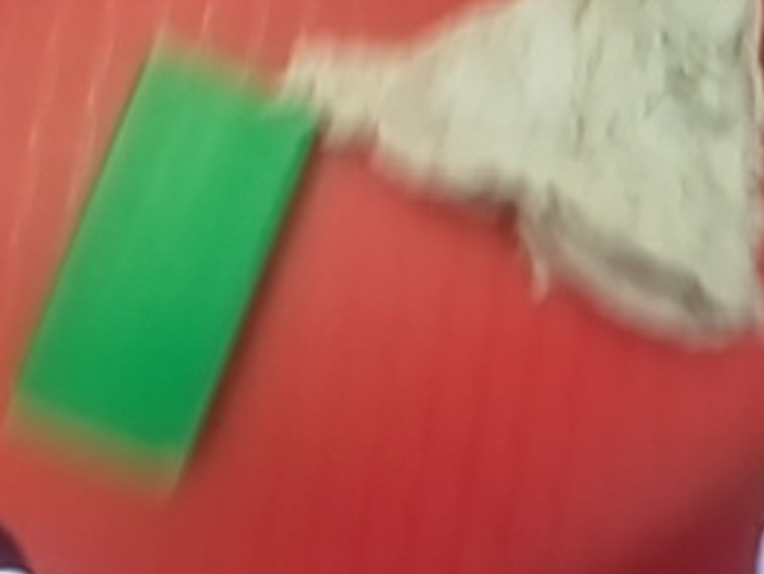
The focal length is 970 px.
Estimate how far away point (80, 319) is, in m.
0.154
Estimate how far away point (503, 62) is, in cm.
15.9
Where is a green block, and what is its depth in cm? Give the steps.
Position in the image: (156, 289)
Endpoints: (95, 438), (238, 77)
Size in the image = √((238 - 95)² + (438 - 77)²) = 388 px
True size ≈ 6.3 cm
Depth = focal length × true size / size in the image = 970 × 6.3 / 388 = 15.8 cm
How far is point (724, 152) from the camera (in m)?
0.159
